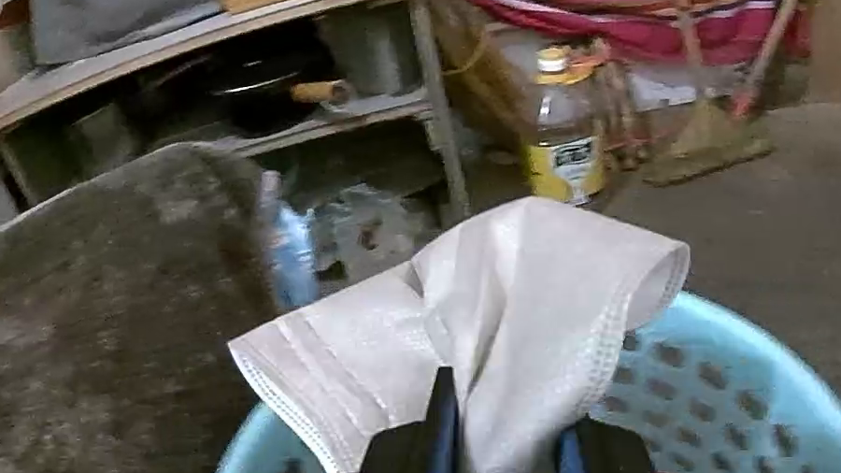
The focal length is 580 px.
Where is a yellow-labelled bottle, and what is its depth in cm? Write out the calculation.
Position in the image: (565, 147)
Opposite edges: (533, 125), (598, 125)
Apparent size = 598 − 533 = 65 px
Actual size ≈ 12.5 cm
Distance = focal length × actual size ÷ apparent size = 580 × 12.5 ÷ 65 = 111.5 cm
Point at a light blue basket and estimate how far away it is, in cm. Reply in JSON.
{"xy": [726, 408], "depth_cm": 24.1}
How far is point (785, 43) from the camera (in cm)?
128.2
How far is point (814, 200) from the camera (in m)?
1.090
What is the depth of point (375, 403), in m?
0.125
